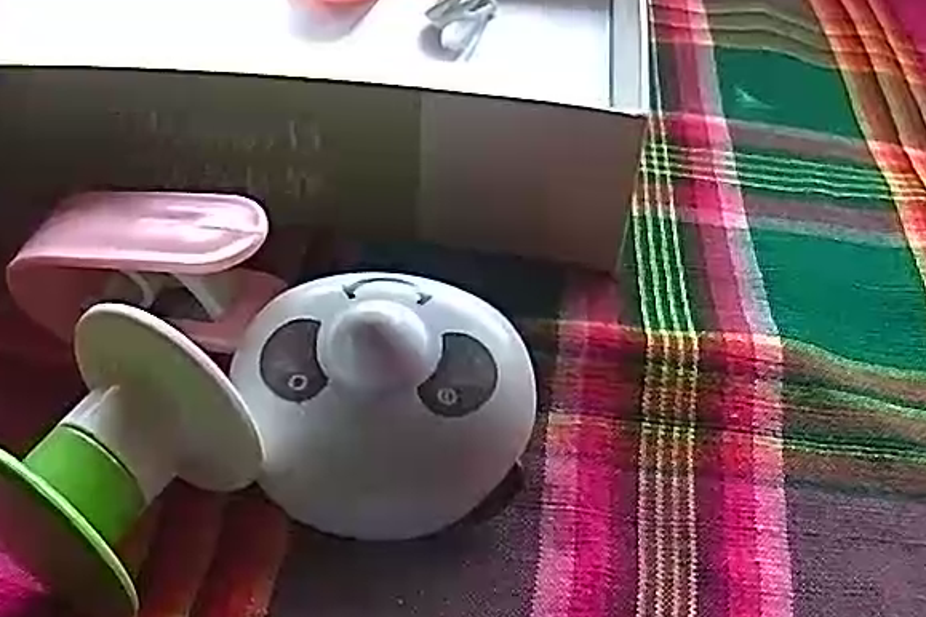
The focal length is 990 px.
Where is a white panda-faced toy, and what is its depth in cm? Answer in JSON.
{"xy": [389, 392], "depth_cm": 13.7}
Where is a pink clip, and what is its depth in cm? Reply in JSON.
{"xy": [168, 256], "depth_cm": 14.7}
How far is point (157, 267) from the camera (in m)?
0.148
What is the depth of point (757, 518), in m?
0.144
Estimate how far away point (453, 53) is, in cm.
22.6
